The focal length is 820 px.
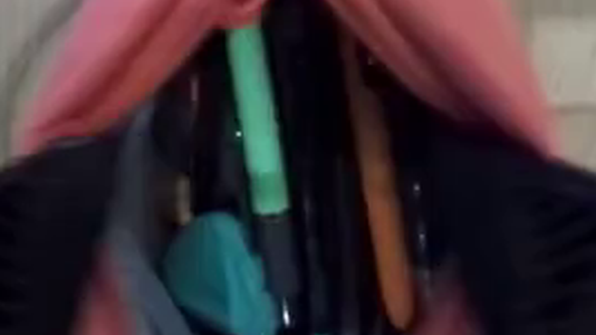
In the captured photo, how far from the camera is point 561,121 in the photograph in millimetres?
252

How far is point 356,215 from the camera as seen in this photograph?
24.4 centimetres

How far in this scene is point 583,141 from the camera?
0.833ft

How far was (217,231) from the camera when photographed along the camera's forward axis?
0.246 meters

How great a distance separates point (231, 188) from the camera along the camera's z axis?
0.789 feet

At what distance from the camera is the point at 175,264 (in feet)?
0.853
